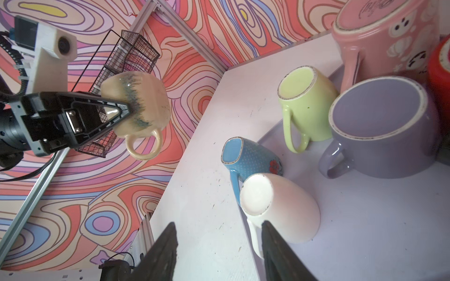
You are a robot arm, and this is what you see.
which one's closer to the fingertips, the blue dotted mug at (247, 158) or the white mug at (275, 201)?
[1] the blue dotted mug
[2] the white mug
[2]

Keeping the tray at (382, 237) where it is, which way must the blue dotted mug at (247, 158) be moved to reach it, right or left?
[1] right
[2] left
[1]

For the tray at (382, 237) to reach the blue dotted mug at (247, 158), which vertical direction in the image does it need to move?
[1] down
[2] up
[2]

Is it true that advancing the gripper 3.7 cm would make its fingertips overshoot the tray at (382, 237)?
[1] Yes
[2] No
[2]

